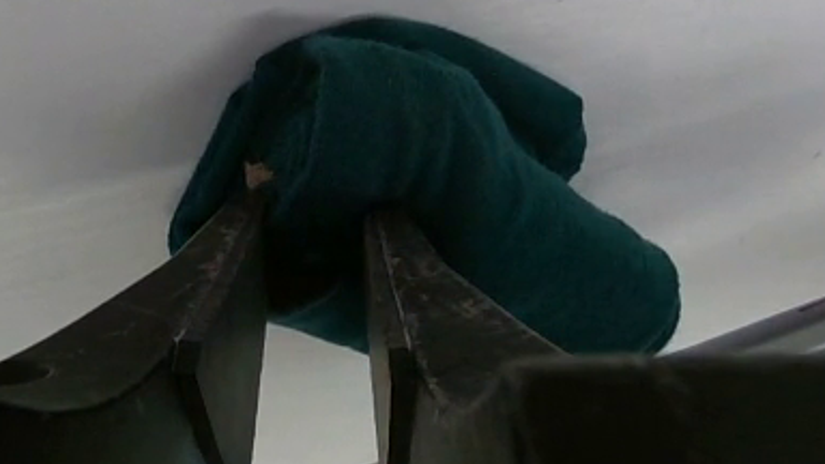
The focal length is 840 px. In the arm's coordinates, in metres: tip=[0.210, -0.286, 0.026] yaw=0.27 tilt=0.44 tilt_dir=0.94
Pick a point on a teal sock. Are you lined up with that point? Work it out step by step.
Teal sock: pixel (450, 192)
Spot straight below the gripper: (314, 209)
Error right in the picture ≈ 0.019 m
Error up in the picture ≈ 0.010 m
Picture right, in the arm's axes = (cos(yaw), sin(yaw)) = (cos(0.27), sin(0.27)) = (0.964, 0.267)
Picture up, in the arm's axes = (-sin(yaw), cos(yaw)) = (-0.267, 0.964)
Move = error right × picture right + error up × picture up = 0.019 × (0.964, 0.267) + 0.010 × (-0.267, 0.964) = (0.016, 0.015) m
Target = tip + move = (0.210, -0.286) + (0.016, 0.015) = (0.226, -0.271) m
Length of the move = √(0.016² + 0.015²) = 0.022 m
Lined up (within 0.02 m)? 0.022 ≥ 0.02, so no
